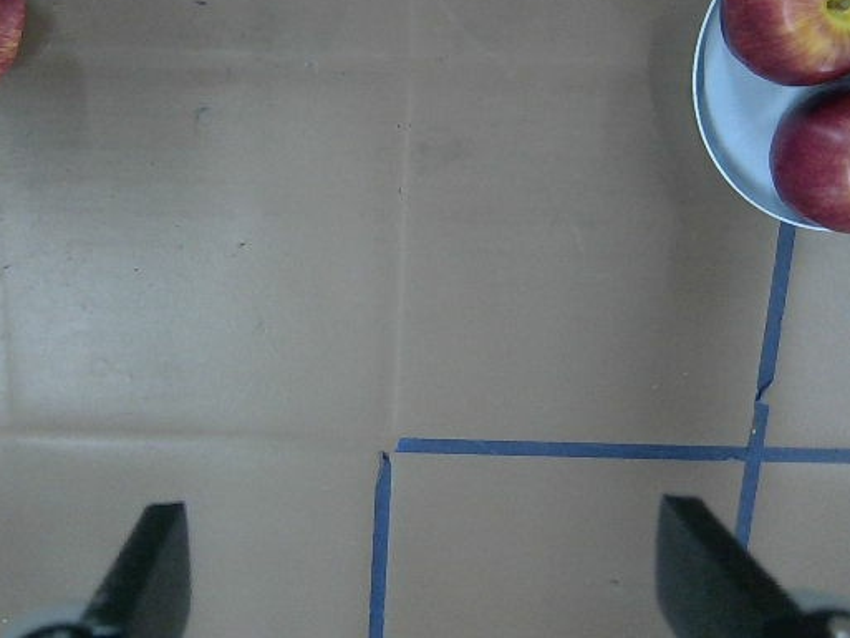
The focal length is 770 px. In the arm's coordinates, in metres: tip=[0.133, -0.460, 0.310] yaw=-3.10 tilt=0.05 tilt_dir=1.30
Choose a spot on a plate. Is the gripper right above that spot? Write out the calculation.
Plate: at (739, 106)
Spot straight below the gripper: (391, 264)
Error right in the picture ~ 0.201 m
Error up in the picture ~ 0.091 m
Picture right, in the arm's axes = (cos(yaw), sin(yaw)) = (cos(-3.10), sin(-3.10)) = (-0.999, -0.042)
Picture up, in the arm's axes = (-sin(yaw), cos(yaw)) = (0.042, -0.999)
Move = error right * picture right + error up * picture up = 0.201 * (-0.999, -0.042) + 0.091 * (0.042, -0.999) = (-0.197, -0.099) m
Goal = tip + move = (0.133, -0.460) + (-0.197, -0.099) = (-0.064, -0.559) m
Distance to move = sqrt((-0.197)**2 + (-0.099)**2) = 0.220 m
Lined up (within 0.02 m)? 0.220 >= 0.02, so no
